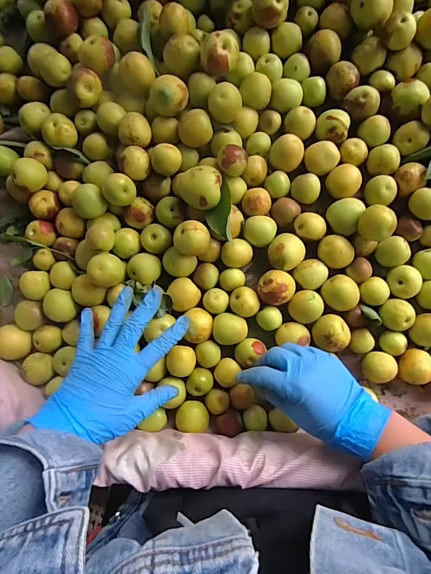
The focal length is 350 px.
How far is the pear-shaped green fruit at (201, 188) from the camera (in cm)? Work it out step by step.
Endpoints: (174, 185), (221, 185)
Physical span ≈ 5.2 cm
Span in pixels = 221 - 174 = 47 px
Depth = focal length × physical span / span in pixels = 350 × 5.2 / 47 = 38.7 cm
